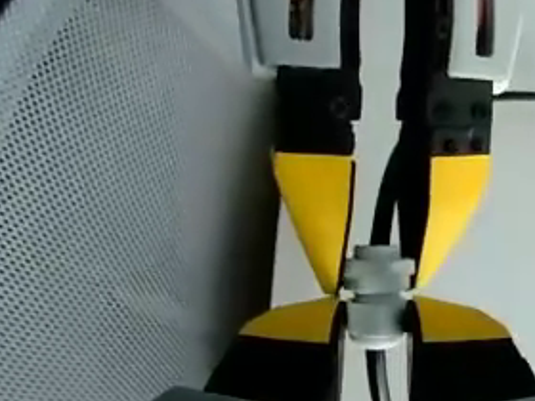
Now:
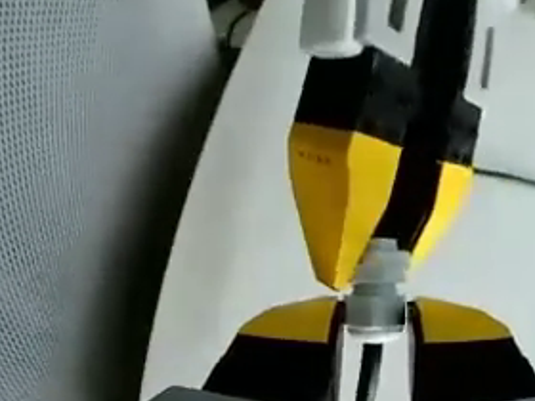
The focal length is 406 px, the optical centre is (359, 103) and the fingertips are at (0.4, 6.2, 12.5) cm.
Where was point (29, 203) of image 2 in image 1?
[134, 227]
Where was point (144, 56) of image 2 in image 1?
[202, 78]
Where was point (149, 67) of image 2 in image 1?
[213, 85]
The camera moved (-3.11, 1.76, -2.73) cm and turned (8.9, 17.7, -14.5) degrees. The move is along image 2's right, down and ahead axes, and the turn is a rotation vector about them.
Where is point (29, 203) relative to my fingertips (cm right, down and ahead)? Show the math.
Match in image 1: (134, 227)
Lens distortion: too large to triangulate
Estimated depth ≈ 14.7 cm
Right of the camera ≈ -16.4 cm
Down from the camera ≈ 5.0 cm
From the fingertips = (right, down, depth) - fingertips = (-16.4, 5.0, 14.7) - (0.4, 6.2, 12.5) = (-16.8, -1.2, 2.2) cm
Between the fingers? no
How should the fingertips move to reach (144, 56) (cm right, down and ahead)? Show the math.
Match in image 1: (202, 78)
Lens distortion: too large to triangulate
Estimated depth ≈ 24.4 cm
Right of the camera ≈ -14.4 cm
Down from the camera ≈ -3.2 cm
From the fingertips = (right, down, depth) - fingertips = (-14.4, -3.2, 24.4) - (0.4, 6.2, 12.5) = (-14.8, -9.4, 11.9) cm
Between the fingers? no
